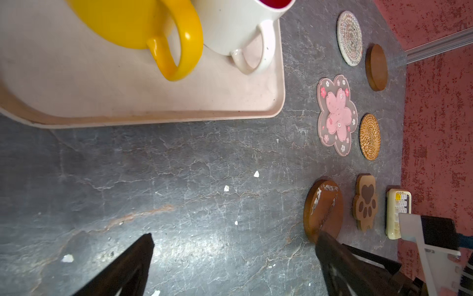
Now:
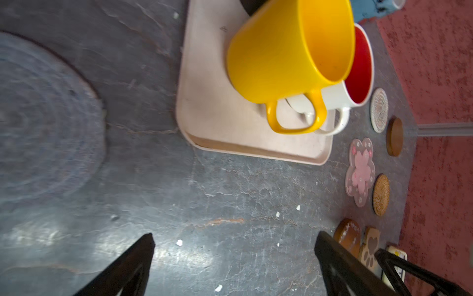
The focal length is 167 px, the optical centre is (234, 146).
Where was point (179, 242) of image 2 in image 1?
[68, 258]
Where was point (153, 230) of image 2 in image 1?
[11, 253]
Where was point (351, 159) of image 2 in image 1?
[321, 104]
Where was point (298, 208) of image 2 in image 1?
[256, 175]
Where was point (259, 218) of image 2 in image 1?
[198, 199]
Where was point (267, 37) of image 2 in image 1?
out of view
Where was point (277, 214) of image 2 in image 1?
[225, 188]
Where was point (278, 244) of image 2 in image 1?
[237, 222]
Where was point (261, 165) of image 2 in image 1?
[183, 134]
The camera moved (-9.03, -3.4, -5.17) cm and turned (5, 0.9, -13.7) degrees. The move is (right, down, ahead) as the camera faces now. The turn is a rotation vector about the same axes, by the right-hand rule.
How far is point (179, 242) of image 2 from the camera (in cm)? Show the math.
In image 1: (68, 258)
Lens distortion: small, but non-square pixels can throw off triangulation
Depth ≈ 17.1 cm
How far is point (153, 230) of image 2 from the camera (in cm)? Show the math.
In image 1: (11, 253)
Lens distortion: small, but non-square pixels can throw off triangulation
Depth ≈ 15.8 cm
